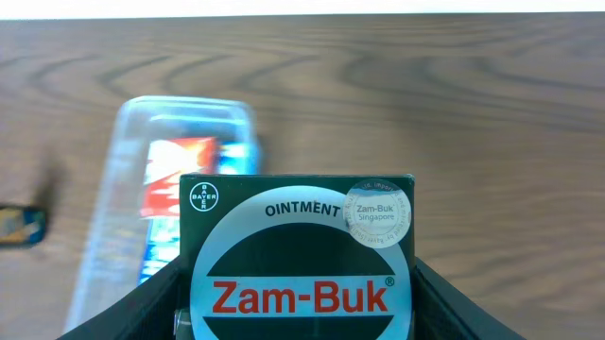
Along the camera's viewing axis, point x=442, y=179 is 35.2 cm out.
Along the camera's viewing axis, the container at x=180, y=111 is 31.0 cm out.
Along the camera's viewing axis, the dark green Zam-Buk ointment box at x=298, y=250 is 7.6 cm out.
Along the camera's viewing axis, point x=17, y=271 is 38.3 cm out.
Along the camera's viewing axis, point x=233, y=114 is 31.8 cm out.
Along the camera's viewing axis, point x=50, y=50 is 45.1 cm out.
